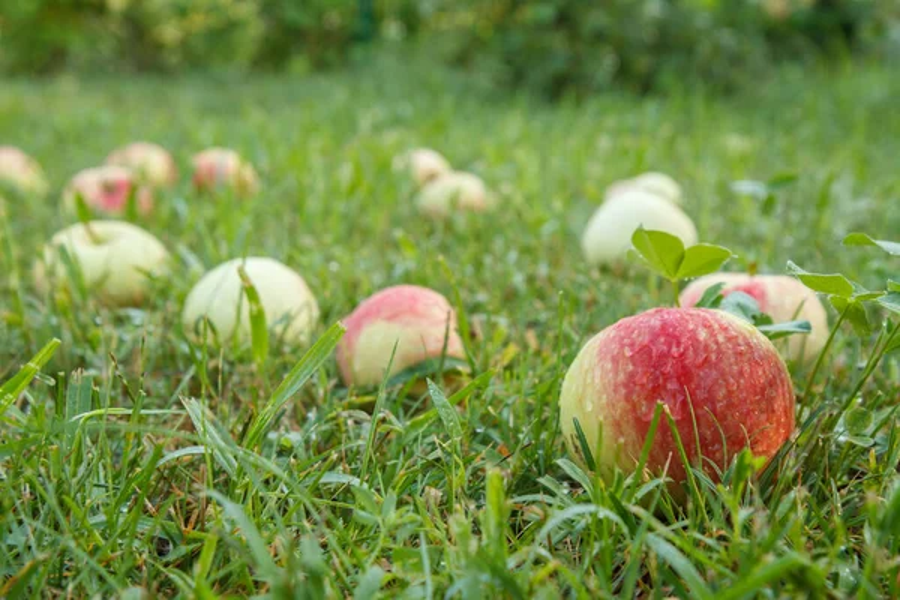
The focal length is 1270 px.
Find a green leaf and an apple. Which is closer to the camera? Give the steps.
Green leaf: pixel (255, 318), depth: about 50.3 cm
Apple: pixel (686, 387), depth: about 40.2 cm
Comparison: 40.2 < 50.3
Closer: apple
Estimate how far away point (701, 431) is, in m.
0.404
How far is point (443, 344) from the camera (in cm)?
51.2
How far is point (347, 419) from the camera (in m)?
0.479
